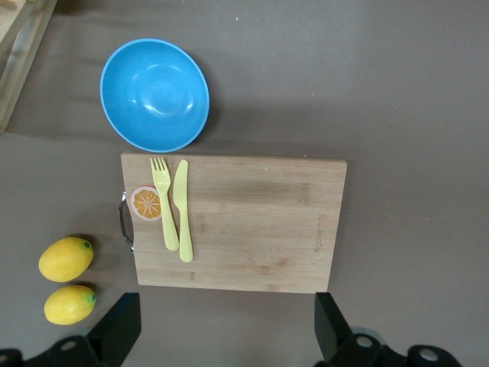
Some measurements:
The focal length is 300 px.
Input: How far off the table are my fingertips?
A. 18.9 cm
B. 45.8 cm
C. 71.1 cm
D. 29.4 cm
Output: D
